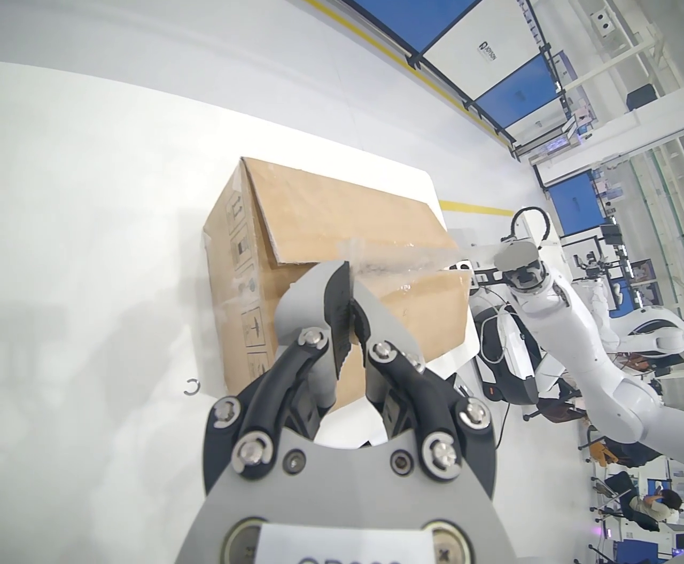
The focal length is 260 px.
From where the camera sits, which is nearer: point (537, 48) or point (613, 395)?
point (613, 395)

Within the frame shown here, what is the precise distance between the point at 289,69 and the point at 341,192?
1.69m

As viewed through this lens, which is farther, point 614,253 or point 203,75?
point 614,253

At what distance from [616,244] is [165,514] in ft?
18.78

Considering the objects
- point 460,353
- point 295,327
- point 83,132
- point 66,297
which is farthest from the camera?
point 460,353

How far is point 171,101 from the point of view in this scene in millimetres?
352

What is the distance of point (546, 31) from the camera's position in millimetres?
3379

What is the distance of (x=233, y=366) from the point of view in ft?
0.92

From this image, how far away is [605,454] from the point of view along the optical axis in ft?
10.25

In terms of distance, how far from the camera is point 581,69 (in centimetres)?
372.5

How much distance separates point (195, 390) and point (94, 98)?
38.4 centimetres

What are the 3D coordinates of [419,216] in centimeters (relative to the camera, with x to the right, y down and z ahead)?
(10.6, -9.9, 38.2)

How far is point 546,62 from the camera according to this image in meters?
2.97

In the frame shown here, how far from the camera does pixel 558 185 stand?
524.6cm

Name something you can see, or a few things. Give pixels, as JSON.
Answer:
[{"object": "peeled tape", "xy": [406, 258]}]

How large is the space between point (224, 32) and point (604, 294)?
2.52 meters

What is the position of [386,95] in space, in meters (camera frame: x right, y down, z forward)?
(0.318, -1.598, 2.132)

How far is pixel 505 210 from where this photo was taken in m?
3.57
